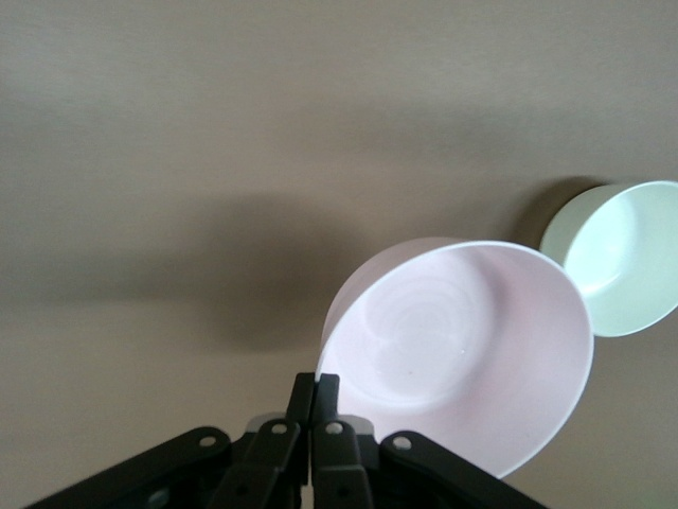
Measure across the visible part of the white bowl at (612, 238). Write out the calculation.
Actual size: about 11.2 cm
Edges: (609, 186), (609, 336)
Size in the image = 336 - 186 = 150 px
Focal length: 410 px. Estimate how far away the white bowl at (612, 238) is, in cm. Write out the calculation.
Depth = focal length * actual size / size in the image = 410 * 11.2 / 150 = 30.6 cm
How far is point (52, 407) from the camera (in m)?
0.293
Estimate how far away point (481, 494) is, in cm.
9.1
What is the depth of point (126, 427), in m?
0.309
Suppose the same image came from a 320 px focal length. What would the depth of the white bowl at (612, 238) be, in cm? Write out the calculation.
Depth = focal length * actual size / size in the image = 320 * 11.2 / 150 = 23.9 cm
